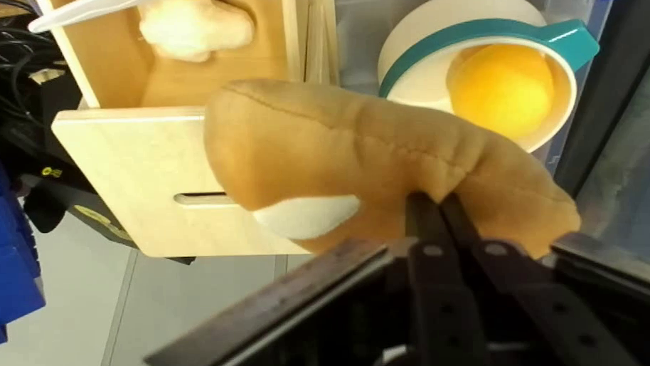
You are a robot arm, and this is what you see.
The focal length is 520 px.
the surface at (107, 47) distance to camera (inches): 11
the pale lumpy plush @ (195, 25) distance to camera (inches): 12
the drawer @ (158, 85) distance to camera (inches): 14
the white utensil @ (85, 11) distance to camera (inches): 9
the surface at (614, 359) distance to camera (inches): 3
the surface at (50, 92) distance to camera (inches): 21
